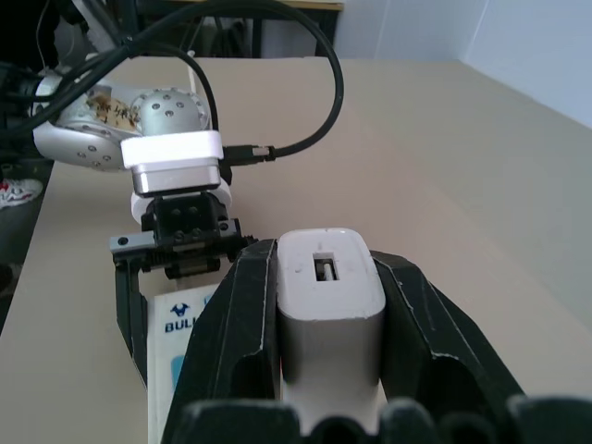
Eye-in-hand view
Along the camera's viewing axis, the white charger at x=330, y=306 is 0.072 meters out.
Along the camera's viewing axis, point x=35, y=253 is 0.281 meters out.
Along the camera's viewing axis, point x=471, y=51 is 0.899 meters out.
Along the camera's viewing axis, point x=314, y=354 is 0.073 meters out.
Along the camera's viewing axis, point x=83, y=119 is 0.248 meters out.
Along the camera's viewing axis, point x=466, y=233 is 0.356 meters out.
